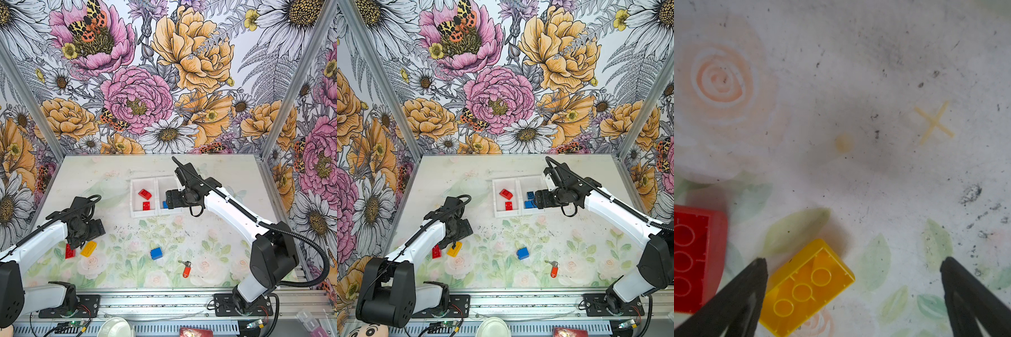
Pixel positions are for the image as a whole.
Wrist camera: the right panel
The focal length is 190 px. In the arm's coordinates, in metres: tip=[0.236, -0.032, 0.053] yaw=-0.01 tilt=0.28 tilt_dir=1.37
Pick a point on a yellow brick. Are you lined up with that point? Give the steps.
Yellow brick: pixel (808, 289)
Going straight down, the gripper lands at: (852, 225)
Gap right in the picture ≈ -0.030 m
Gap up in the picture ≈ -0.030 m
Picture right, in the arm's axes = (cos(yaw), sin(yaw)) = (cos(-0.01), sin(-0.01)) = (1.000, -0.010)
Picture up, in the arm's axes = (-sin(yaw), cos(yaw)) = (0.010, 1.000)
Move = gap right * picture right + gap up * picture up = -0.030 * (1.000, -0.010) + (-0.030) * (0.010, 1.000) = (-0.030, -0.030) m
Target = tip + move = (0.236, -0.032) + (-0.030, -0.030) = (0.206, -0.062) m
Length of the move = sqrt((-0.030)^2 + (-0.030)^2) = 0.042 m
Lined up (within 0.02 m)? 0.042 >= 0.02, so no
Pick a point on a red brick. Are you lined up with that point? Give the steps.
Red brick: pixel (685, 257)
Going straight down, the gripper lands at: (852, 225)
Gap right in the picture ≈ -0.101 m
Gap up in the picture ≈ -0.005 m
Picture right, in the arm's axes = (cos(yaw), sin(yaw)) = (cos(-0.01), sin(-0.01)) = (1.000, -0.010)
Picture up, in the arm's axes = (-sin(yaw), cos(yaw)) = (0.010, 1.000)
Move = gap right * picture right + gap up * picture up = -0.101 * (1.000, -0.010) + (-0.005) * (0.010, 1.000) = (-0.101, -0.004) m
Target = tip + move = (0.236, -0.032) + (-0.101, -0.004) = (0.135, -0.036) m
Length of the move = sqrt((-0.101)^2 + (-0.004)^2) = 0.101 m
Lined up (within 0.02 m)? 0.101 >= 0.02, so no
